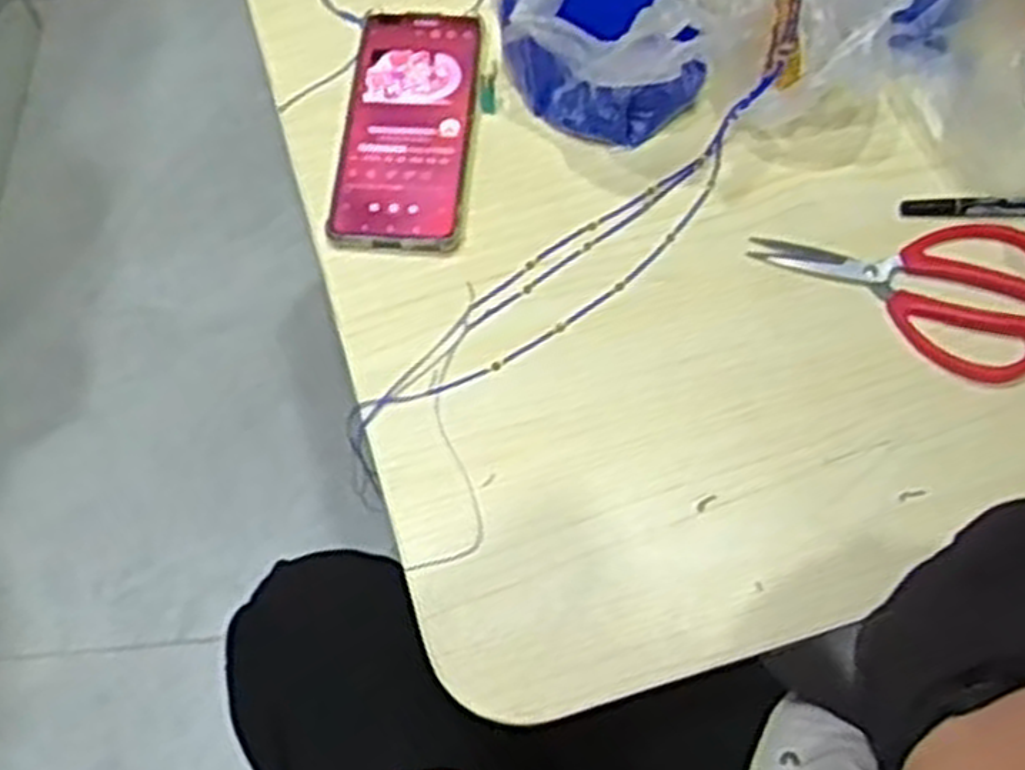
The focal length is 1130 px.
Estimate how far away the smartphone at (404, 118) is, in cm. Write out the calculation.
Edge pixels: (420, 13), (388, 249)
Actual size across the view: about 14.1 cm
Apparent size = sqrt((420 - 388)^2 + (249 - 13)^2) = 238 px
Depth = focal length * actual size / apparent size = 1130 * 14.1 / 238 = 66.9 cm
